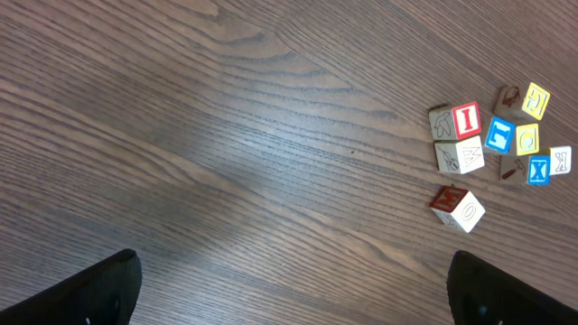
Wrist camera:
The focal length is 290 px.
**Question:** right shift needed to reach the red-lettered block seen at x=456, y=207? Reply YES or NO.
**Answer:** YES

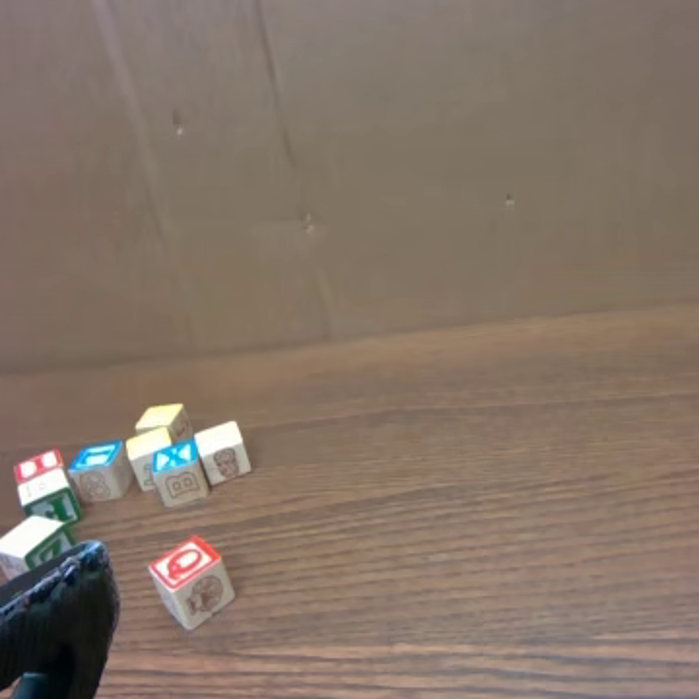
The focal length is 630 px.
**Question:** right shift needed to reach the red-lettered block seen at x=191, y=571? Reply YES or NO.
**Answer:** NO

